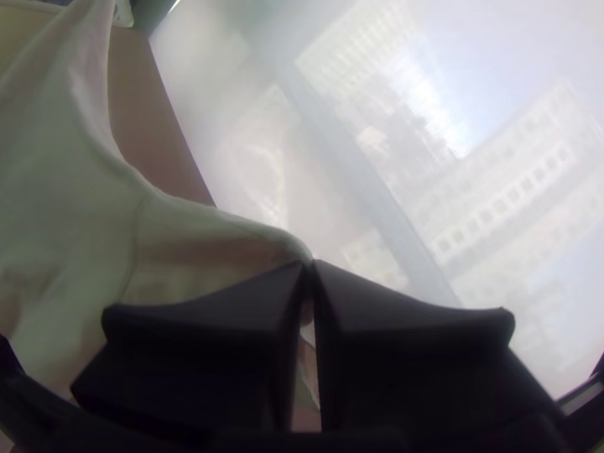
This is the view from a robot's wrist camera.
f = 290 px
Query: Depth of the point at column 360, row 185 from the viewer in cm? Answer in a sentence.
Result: From where the picture was taken, the point at column 360, row 185 is about 61.7 cm away.
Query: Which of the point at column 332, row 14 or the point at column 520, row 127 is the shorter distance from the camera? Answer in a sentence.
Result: Of the point at column 332, row 14 and the point at column 520, row 127, the camera is closer to the point at column 520, row 127.
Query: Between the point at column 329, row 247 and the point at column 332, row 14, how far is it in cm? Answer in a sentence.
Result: The point at column 332, row 14 and the point at column 329, row 247 sit about 57.7 cm from each other.
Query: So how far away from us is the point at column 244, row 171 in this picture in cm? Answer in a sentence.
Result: The point at column 244, row 171 has a depth from the camera of 75.8 cm.
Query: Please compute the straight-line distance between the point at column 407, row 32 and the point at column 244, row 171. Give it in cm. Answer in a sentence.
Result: The distance separating the point at column 407, row 32 and the point at column 244, row 171 is roughly 54.3 cm.
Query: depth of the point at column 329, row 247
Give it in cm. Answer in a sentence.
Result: From where the picture was taken, the point at column 329, row 247 is about 67.6 cm away.
